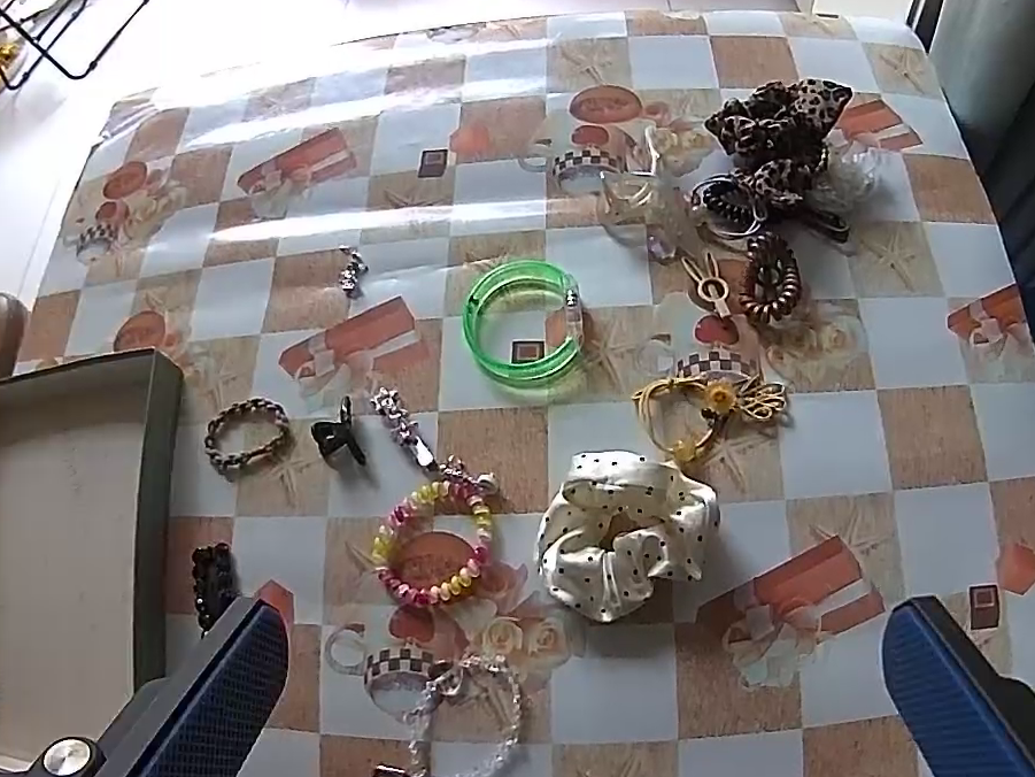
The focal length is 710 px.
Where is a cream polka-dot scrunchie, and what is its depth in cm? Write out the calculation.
Pixel: (603, 571)
Edges: (544, 514), (702, 564)
Size in the image = √((702 - 544)² + (564 - 514)²) = 166 px
Physical size ≈ 8.7 cm
Distance from the camera = focal length · physical size / size in the image = 710 · 8.7 / 166 = 37.2 cm
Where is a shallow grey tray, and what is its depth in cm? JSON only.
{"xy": [68, 456], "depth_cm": 42.1}
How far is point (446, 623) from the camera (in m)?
0.373
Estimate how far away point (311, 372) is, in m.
0.438
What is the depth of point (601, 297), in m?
0.443
